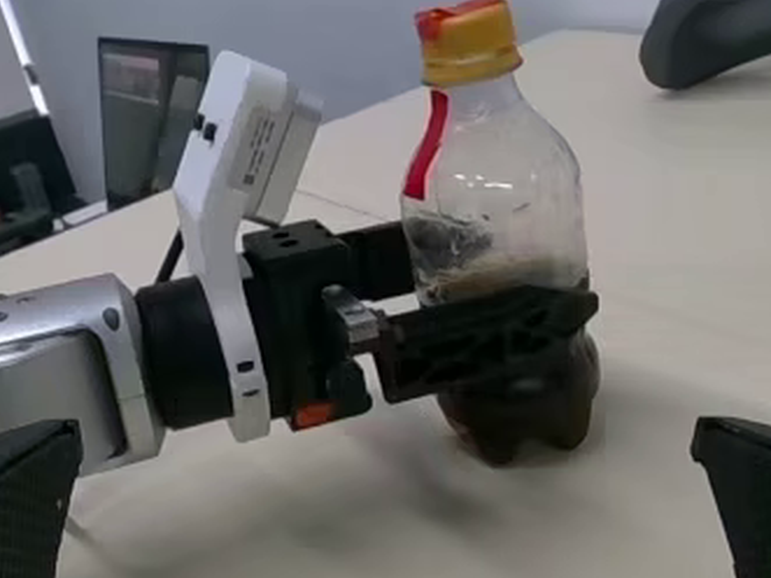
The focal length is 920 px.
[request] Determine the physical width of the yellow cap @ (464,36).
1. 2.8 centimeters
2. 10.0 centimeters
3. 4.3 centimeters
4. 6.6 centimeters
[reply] 1
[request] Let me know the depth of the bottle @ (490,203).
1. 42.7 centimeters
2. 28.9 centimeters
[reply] 2
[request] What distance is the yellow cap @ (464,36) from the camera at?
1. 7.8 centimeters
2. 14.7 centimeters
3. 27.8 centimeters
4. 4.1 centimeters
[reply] 3
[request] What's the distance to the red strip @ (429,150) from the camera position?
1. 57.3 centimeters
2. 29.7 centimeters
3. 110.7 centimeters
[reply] 2
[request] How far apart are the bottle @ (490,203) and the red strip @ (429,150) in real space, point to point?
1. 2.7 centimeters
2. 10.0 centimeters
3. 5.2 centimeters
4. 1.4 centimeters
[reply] 1
